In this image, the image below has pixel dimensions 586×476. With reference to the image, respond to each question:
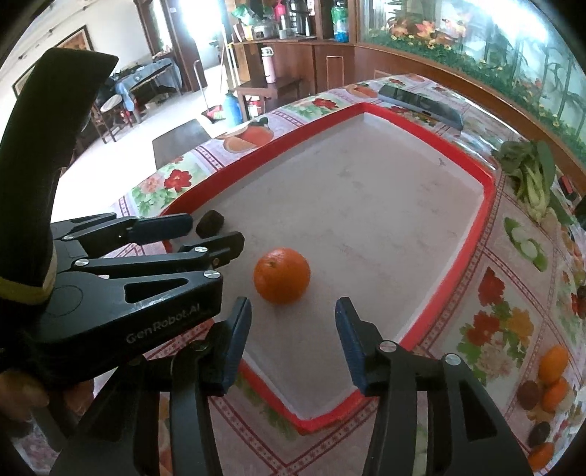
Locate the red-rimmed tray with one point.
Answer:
(488, 204)

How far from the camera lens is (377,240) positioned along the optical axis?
0.175 metres

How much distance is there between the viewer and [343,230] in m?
0.183

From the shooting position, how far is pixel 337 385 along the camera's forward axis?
12.0 centimetres

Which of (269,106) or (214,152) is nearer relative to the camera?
(214,152)

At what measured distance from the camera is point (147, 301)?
0.060 metres

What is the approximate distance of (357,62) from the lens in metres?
1.014

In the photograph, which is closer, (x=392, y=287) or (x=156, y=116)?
(x=392, y=287)

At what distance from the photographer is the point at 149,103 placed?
8.893 ft

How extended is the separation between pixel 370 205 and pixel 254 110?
153.2cm

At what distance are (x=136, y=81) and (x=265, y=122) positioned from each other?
3446 mm

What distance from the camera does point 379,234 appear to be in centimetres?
17.9

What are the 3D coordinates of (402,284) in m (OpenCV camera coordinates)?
(0.082, 0.034, 0.153)

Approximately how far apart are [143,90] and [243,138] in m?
3.912

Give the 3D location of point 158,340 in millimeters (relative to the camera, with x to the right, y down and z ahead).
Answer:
(-46, 35, 62)

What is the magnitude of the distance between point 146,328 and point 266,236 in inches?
5.29

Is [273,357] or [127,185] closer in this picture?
[273,357]

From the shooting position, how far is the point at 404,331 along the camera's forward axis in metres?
0.134
